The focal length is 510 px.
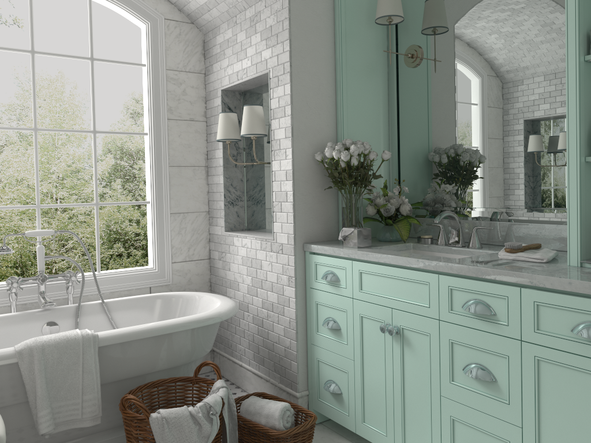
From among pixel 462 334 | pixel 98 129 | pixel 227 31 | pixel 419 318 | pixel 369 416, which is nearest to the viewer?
pixel 462 334

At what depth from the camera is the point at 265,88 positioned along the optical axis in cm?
373

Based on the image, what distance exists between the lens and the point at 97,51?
8.54 meters

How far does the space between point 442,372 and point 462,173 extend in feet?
4.08

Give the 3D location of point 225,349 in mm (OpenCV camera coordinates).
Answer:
(-542, 1169, 3988)

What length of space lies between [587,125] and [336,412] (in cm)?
204

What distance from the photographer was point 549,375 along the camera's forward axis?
76.3 inches

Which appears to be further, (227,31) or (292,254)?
(227,31)

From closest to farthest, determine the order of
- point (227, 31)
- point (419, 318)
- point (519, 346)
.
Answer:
1. point (519, 346)
2. point (419, 318)
3. point (227, 31)

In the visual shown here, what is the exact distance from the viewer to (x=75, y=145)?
835 centimetres

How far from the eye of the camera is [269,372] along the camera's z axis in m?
3.46

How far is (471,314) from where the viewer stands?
222 centimetres

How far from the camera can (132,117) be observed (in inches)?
349

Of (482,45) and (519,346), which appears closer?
(519,346)

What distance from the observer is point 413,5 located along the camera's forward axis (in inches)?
132

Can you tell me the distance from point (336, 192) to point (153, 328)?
141 cm

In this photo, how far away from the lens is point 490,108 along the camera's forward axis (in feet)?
9.54

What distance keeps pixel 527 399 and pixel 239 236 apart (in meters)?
2.24

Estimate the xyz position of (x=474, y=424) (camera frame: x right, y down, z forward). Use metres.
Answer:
(0.77, 0.97, 2.22)

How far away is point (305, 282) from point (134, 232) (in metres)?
6.37

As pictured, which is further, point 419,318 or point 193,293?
point 193,293

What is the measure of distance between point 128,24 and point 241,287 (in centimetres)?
674

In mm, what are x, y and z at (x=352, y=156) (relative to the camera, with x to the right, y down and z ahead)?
(336, -257, 2988)
